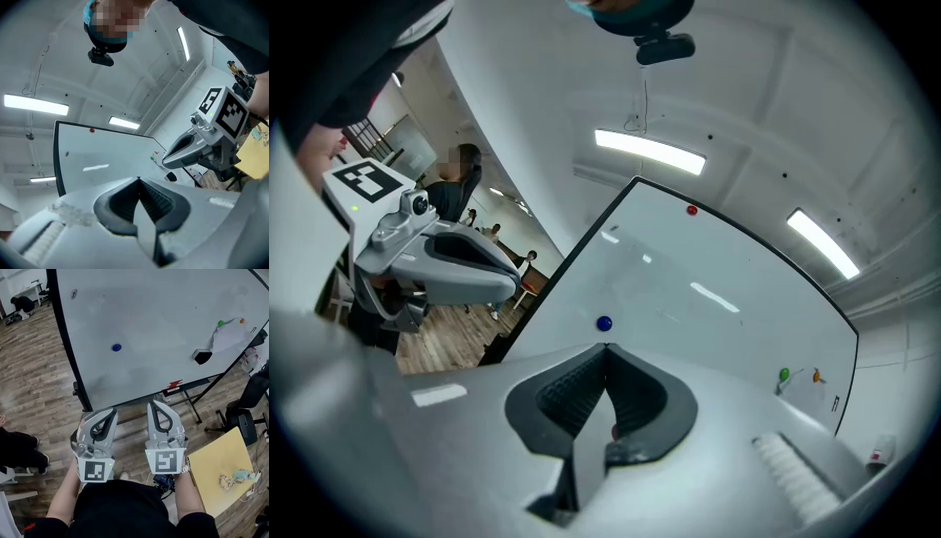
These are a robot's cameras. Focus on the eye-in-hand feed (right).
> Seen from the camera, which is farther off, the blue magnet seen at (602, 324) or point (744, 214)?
point (744, 214)
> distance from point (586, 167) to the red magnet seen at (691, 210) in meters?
3.33 m
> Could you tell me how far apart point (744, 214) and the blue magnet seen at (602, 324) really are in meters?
2.94 m
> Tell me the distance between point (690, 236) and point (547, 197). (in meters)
3.49 m
